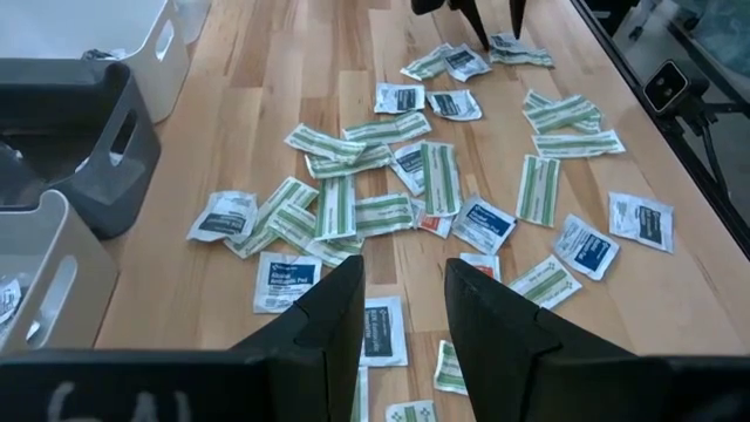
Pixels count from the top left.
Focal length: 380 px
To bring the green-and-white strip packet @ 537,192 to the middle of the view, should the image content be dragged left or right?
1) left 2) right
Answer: 1)
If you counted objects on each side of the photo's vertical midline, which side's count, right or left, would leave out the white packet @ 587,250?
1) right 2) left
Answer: 2)
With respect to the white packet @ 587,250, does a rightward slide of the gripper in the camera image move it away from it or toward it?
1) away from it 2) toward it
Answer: 2)
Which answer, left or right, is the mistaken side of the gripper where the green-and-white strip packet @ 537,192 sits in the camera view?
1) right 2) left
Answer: 2)
